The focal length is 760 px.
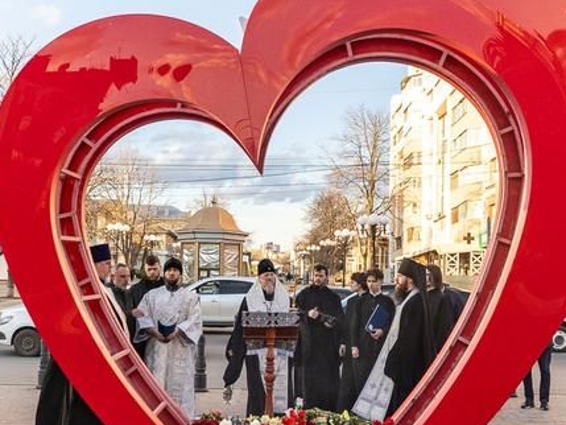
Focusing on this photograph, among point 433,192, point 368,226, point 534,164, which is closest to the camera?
point 534,164

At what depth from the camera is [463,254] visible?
41.9 m

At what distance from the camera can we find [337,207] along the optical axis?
5050 cm

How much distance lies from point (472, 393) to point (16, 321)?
1306 cm

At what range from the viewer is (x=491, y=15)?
4428mm

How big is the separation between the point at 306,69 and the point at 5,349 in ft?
47.7

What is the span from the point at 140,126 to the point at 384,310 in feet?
14.2

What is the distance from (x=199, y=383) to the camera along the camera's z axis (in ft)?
38.4

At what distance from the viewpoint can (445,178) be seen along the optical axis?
4804 centimetres

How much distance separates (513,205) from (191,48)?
2.22 metres

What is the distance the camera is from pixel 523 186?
4.60 metres

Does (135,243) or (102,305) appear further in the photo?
(135,243)

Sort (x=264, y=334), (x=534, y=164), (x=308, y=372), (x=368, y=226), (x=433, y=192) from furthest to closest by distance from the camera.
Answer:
(x=433, y=192)
(x=368, y=226)
(x=308, y=372)
(x=264, y=334)
(x=534, y=164)

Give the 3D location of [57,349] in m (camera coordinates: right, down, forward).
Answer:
(-1.41, 0.86, 4.76)

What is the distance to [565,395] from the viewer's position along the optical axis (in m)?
12.0

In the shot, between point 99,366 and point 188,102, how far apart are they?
1.73m

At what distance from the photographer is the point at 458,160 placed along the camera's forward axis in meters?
42.1

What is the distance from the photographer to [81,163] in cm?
494

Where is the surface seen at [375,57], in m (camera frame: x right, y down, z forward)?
(0.58, -0.97, 4.77)

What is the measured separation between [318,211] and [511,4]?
49.2 meters

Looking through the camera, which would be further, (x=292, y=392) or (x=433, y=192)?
(x=433, y=192)

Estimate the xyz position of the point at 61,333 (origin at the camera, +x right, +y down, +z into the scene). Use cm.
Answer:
(-139, 76, 476)

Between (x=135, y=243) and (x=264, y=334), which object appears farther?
(x=135, y=243)
